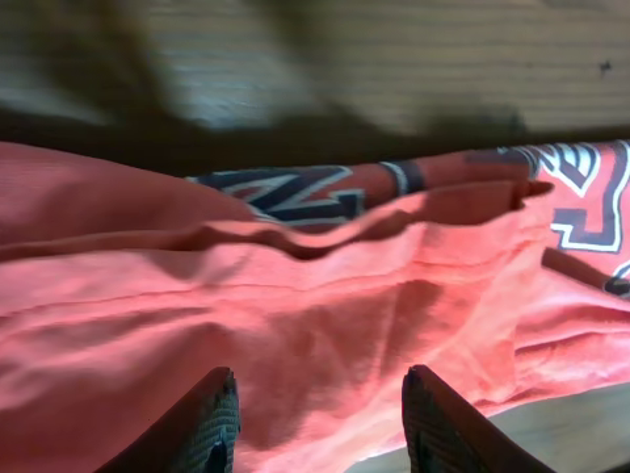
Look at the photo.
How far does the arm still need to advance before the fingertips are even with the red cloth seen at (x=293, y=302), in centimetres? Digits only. 3.9
